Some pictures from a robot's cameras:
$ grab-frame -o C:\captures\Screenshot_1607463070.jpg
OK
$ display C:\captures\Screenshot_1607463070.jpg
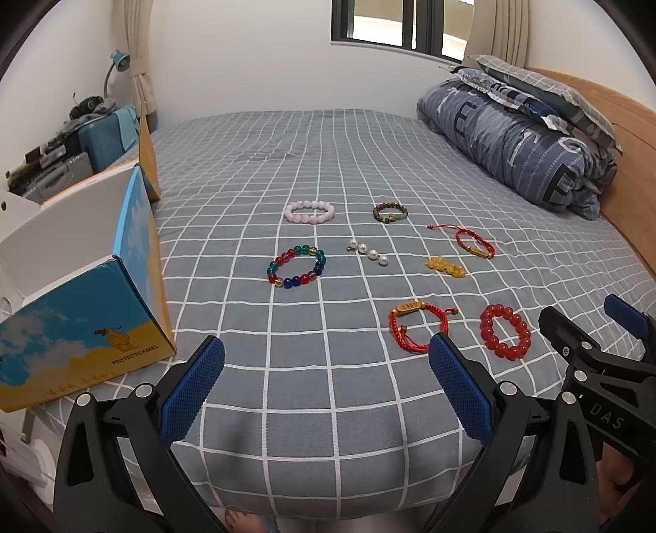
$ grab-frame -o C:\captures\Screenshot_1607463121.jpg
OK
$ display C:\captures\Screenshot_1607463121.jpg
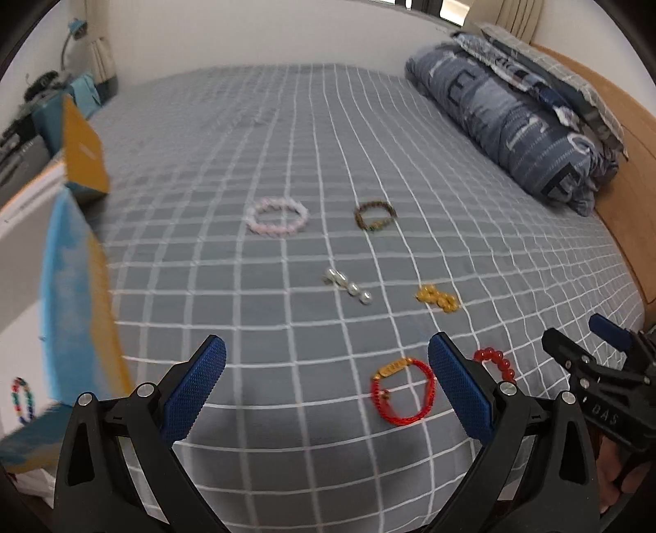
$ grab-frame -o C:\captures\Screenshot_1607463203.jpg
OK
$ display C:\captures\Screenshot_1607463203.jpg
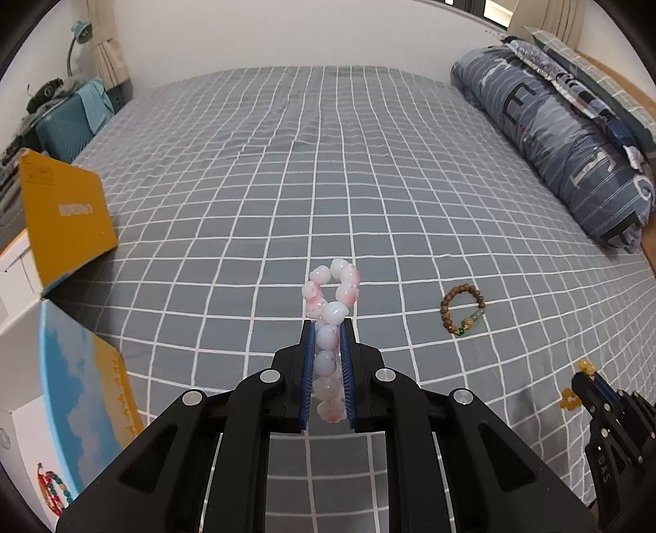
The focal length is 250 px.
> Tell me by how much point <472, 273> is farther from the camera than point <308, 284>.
142 millimetres.
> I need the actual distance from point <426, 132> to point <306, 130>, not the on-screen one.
309 millimetres.
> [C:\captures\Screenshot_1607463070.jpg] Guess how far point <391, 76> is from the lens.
948 millimetres.
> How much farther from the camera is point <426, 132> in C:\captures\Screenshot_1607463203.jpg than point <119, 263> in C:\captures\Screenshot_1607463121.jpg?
309 millimetres.
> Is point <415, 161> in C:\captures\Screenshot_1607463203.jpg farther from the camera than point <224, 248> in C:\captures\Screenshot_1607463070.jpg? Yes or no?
Yes.
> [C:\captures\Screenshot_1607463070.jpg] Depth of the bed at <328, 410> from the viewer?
162 millimetres.
